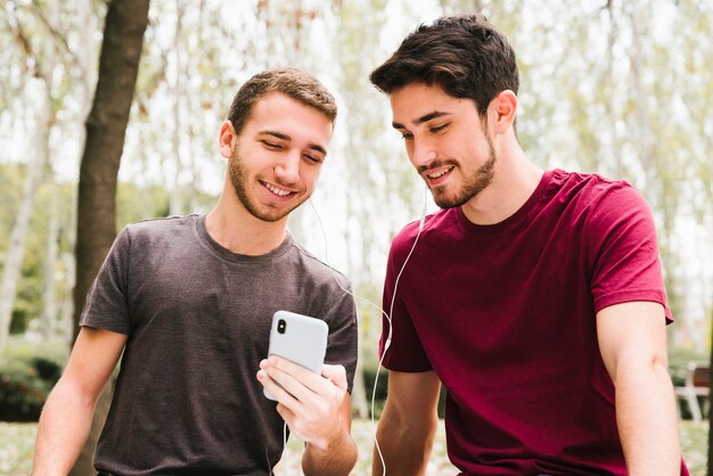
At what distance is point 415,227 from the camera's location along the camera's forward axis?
2.78 meters

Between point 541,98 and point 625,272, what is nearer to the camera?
point 625,272

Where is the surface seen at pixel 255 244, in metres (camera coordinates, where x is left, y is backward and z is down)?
(0.37, -2.72, 0.02)

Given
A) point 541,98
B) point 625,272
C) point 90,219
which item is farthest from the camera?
point 541,98

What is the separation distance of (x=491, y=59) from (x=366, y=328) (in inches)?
1009

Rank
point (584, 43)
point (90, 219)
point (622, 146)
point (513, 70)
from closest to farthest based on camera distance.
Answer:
point (513, 70) → point (90, 219) → point (584, 43) → point (622, 146)

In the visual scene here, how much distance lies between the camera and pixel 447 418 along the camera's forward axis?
8.57 feet

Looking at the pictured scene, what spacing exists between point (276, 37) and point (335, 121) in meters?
9.88

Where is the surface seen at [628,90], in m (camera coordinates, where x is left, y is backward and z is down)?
(-7.03, -19.02, -3.82)

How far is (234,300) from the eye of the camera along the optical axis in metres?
2.61

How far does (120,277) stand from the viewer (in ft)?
8.61

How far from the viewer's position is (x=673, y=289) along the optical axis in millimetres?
27672

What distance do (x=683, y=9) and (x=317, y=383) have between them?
14466 millimetres

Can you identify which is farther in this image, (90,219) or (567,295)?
(90,219)

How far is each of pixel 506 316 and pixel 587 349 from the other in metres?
0.27

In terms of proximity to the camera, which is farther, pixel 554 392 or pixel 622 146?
pixel 622 146

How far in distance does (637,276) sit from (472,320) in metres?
0.57

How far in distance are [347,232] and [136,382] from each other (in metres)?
19.5

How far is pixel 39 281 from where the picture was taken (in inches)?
1430

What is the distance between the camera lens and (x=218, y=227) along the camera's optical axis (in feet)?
9.09

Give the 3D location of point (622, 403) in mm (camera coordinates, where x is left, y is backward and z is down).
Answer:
(-732, -2021, 456)

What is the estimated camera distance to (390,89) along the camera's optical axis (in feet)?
8.45

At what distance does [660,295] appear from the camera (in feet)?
7.06
